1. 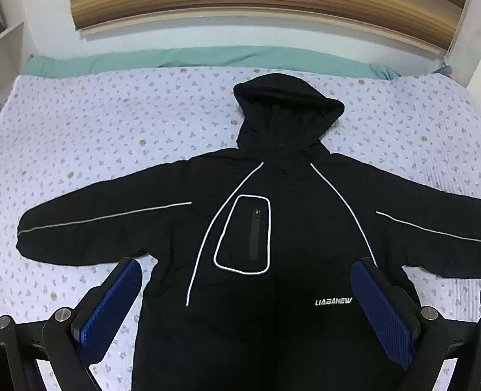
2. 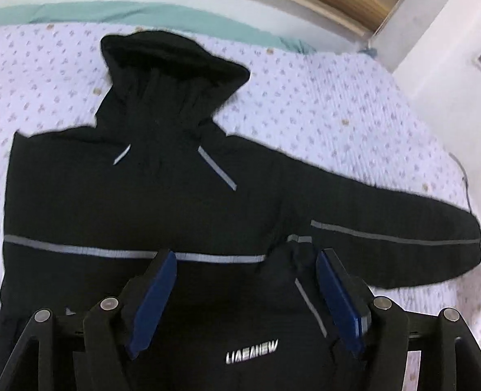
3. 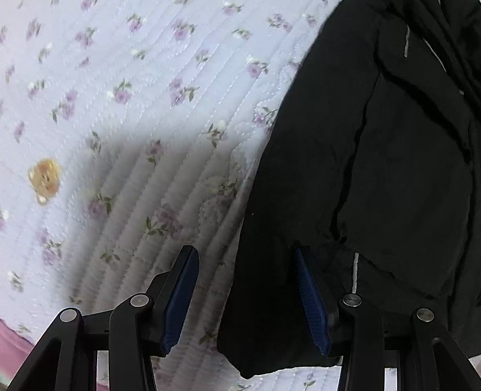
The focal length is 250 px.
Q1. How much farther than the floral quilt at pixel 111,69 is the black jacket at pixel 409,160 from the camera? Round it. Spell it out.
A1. one inch

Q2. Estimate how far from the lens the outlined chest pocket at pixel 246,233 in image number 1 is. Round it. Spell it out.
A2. twenty inches

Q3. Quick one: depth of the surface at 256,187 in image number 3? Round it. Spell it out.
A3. five inches

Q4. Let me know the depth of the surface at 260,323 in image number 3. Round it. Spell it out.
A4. five inches

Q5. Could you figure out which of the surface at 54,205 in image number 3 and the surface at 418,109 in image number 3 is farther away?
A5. the surface at 418,109 in image number 3

